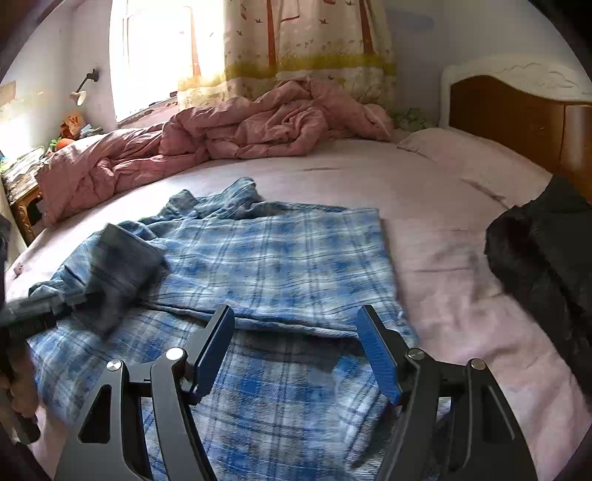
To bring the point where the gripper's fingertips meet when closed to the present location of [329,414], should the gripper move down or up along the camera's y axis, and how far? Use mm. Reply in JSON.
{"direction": "down", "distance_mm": 61}

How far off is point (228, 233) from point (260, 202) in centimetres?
7.8

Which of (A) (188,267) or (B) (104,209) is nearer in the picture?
(A) (188,267)

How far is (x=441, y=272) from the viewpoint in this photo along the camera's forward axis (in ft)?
0.69

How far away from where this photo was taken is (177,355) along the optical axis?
0.07 m

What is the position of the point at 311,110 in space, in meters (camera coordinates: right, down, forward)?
(0.056, -0.457, 0.647)

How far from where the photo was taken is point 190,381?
62 millimetres

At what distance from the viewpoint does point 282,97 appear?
2.289 ft

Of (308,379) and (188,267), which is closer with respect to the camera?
(308,379)

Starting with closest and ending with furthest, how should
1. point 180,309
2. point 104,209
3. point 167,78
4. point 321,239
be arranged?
point 180,309 → point 321,239 → point 104,209 → point 167,78

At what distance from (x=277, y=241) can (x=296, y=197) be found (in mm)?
150

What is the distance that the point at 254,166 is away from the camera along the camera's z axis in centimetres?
58.1

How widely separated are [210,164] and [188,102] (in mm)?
683

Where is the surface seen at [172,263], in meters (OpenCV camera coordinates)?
(-0.152, 0.019, 0.255)

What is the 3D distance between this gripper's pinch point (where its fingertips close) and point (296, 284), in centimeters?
8.2

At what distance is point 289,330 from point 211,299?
0.259 feet

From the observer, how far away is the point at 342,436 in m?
0.10

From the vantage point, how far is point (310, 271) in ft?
0.74

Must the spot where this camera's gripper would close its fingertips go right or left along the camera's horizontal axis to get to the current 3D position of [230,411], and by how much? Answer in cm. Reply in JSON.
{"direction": "left", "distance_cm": 4.2}

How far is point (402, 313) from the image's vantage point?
0.474 ft

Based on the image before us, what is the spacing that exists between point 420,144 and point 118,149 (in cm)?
107.6

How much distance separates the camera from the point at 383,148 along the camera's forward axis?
2.194 feet

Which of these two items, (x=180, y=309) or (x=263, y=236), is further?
(x=263, y=236)

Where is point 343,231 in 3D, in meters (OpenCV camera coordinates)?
(0.061, -0.022, 0.277)

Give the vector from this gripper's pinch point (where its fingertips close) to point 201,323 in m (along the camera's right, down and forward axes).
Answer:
(-0.079, 0.026, 0.043)

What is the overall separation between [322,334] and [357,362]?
3.0cm

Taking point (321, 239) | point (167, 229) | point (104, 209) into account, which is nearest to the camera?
point (321, 239)
